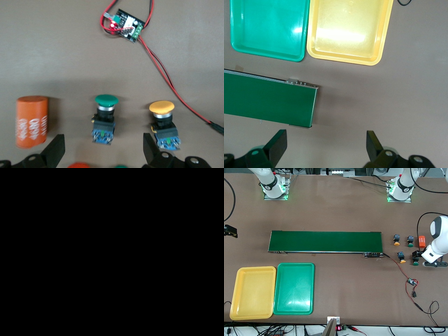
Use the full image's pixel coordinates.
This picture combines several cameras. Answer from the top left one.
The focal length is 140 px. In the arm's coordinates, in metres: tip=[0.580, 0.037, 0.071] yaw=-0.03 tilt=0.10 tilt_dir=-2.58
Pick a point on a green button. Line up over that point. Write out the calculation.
Green button: pixel (104, 120)
Where the gripper would land: (109, 118)
Gap right in the picture ≈ -0.009 m
Gap up in the picture ≈ -0.003 m
Picture right, in the arm's axes = (cos(yaw), sin(yaw)) = (cos(-0.03), sin(-0.03)) = (1.000, -0.030)
Picture up, in the arm's axes = (-sin(yaw), cos(yaw)) = (0.030, 1.000)
Move = gap right × picture right + gap up × picture up = -0.009 × (1.000, -0.030) + (-0.003) × (0.030, 1.000) = (-0.009, -0.003) m
Goal = tip + move = (0.580, 0.037) + (-0.009, -0.003) = (0.571, 0.034) m
Length of the move = √((-0.009)² + (-0.003)²) = 0.009 m
Lined up already (within 0.02 m)? 0.009 < 0.02, so yes
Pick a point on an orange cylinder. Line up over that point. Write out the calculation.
Orange cylinder: pixel (31, 121)
Where the gripper would land: (109, 118)
Gap right in the picture ≈ -0.127 m
Gap up in the picture ≈ -0.004 m
Picture right, in the arm's axes = (cos(yaw), sin(yaw)) = (cos(-0.03), sin(-0.03)) = (1.000, -0.030)
Picture up, in the arm's axes = (-sin(yaw), cos(yaw)) = (0.030, 1.000)
Move = gap right × picture right + gap up × picture up = -0.127 × (1.000, -0.030) + (-0.004) × (0.030, 1.000) = (-0.127, 0.000) m
Goal = tip + move = (0.580, 0.037) + (-0.127, 0.000) = (0.453, 0.037) m
Length of the move = √((-0.127)² + 0.000²) = 0.127 m
Lined up already (within 0.02 m)? 0.127 ≥ 0.02, so no
